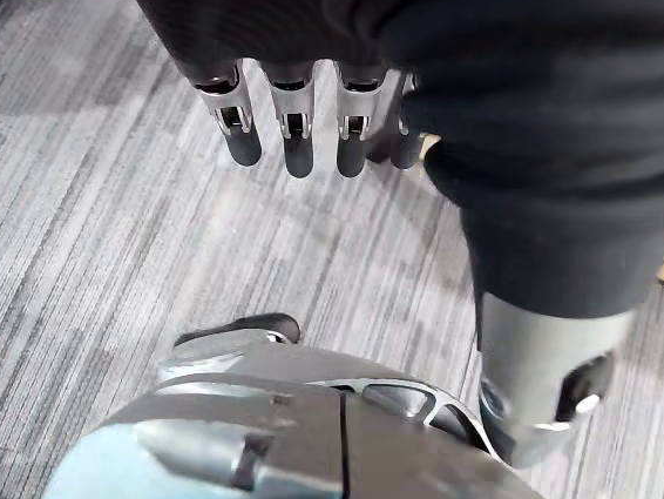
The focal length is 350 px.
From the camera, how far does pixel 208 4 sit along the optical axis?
95 millimetres

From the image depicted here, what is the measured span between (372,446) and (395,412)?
0.034 m

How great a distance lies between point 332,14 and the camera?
88mm

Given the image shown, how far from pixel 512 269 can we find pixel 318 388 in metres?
0.098

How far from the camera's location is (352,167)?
8.44 inches

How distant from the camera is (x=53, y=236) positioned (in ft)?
1.634

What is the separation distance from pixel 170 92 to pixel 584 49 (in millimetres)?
621

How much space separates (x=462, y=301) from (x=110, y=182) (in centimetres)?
61.6

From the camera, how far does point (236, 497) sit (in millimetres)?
90

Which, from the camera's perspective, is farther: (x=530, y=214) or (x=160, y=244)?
(x=160, y=244)

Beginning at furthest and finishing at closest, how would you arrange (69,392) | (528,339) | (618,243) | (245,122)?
1. (69,392)
2. (245,122)
3. (528,339)
4. (618,243)

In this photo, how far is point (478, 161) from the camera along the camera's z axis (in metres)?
0.077

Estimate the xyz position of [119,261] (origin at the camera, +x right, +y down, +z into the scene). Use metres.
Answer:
(-0.307, 0.017, 0.515)

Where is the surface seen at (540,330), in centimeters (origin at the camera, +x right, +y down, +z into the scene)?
(5.2, 2.0, 8.9)

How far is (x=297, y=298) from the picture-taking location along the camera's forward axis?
0.576 meters

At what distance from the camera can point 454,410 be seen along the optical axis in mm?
147

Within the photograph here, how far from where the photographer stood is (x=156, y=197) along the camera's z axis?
538mm

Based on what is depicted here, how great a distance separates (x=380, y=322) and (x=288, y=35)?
551 mm

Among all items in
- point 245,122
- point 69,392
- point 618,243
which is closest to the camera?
point 618,243

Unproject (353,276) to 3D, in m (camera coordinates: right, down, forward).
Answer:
(0.037, 0.047, 0.606)

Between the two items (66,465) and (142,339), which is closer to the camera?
(66,465)

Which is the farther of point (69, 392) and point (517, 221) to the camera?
point (69, 392)

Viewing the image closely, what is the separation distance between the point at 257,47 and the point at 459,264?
62.2 centimetres
